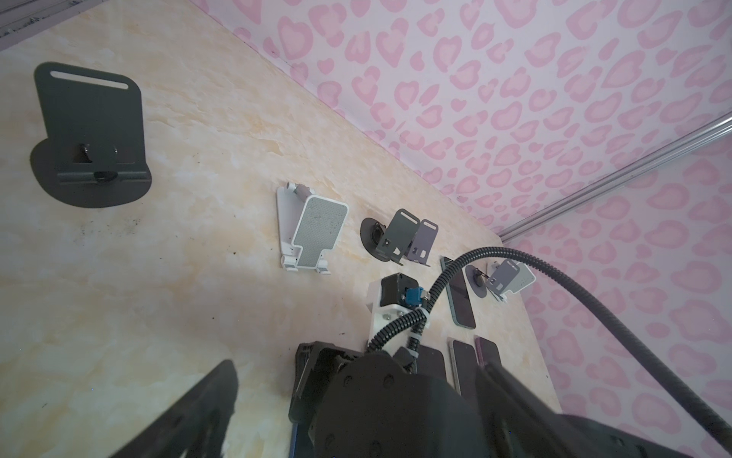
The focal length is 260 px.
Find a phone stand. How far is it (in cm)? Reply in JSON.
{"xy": [87, 164], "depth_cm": 21.6}
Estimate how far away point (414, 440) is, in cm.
9.9
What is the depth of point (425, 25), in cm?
51.5
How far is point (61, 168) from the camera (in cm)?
20.5
